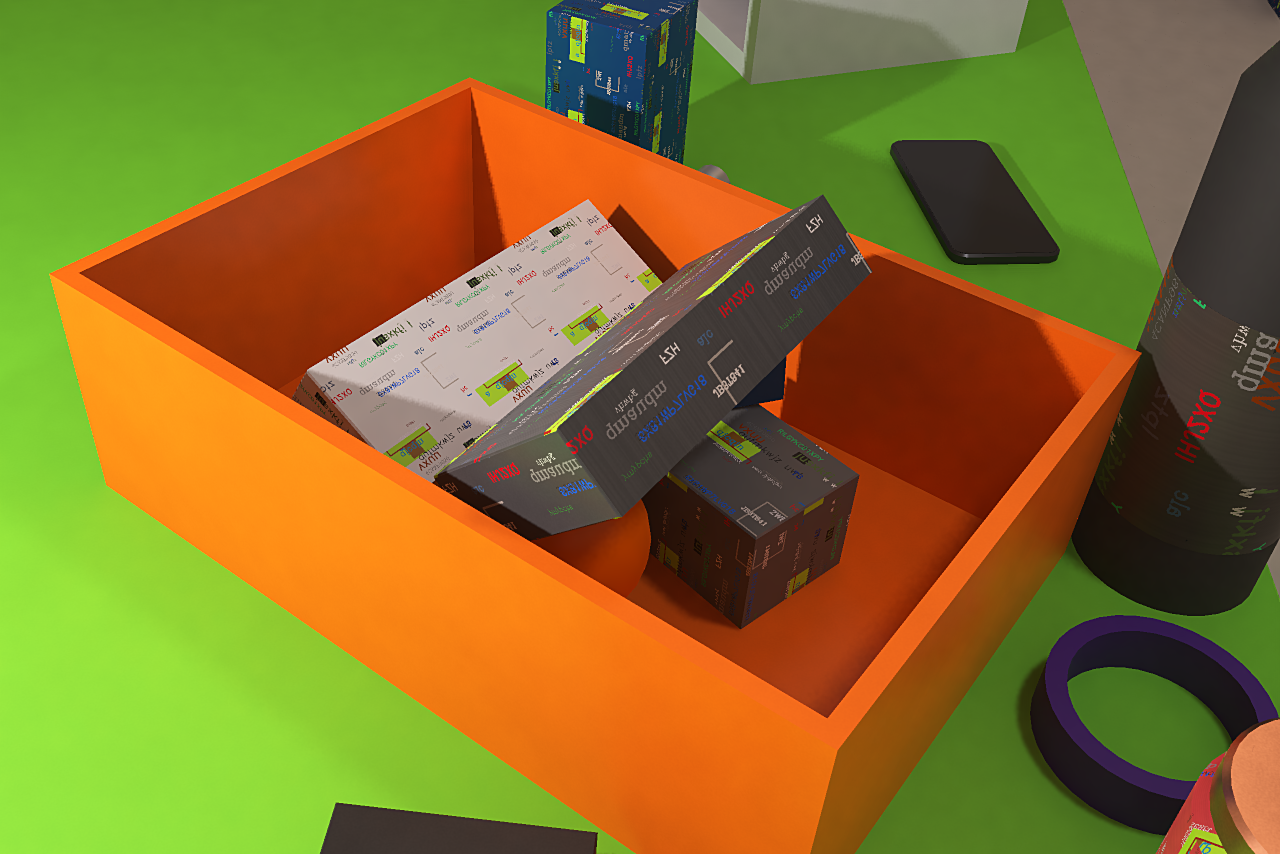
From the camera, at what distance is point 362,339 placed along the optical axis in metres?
0.561

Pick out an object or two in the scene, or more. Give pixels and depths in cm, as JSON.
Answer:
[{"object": "box", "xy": [751, 514], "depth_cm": 54.8}]

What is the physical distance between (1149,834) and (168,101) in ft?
2.555

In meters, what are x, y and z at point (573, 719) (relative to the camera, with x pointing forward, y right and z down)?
(0.468, -0.024, 0.105)

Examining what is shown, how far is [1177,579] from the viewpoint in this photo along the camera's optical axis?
1.932 ft

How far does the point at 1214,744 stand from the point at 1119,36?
2.667 m

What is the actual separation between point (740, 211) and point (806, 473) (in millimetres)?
143

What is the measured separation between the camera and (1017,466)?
0.610m

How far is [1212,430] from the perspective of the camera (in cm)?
53.9

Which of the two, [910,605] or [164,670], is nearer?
[164,670]

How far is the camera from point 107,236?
2.579ft

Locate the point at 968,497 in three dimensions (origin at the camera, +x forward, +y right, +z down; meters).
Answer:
(0.637, 0.160, 0.034)

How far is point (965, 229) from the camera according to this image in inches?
33.09

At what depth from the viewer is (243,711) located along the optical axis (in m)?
0.527

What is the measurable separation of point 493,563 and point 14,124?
627mm

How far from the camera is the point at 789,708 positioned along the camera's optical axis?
39.6 cm

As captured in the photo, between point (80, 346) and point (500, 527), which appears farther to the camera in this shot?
point (80, 346)

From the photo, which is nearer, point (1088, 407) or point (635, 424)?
point (635, 424)
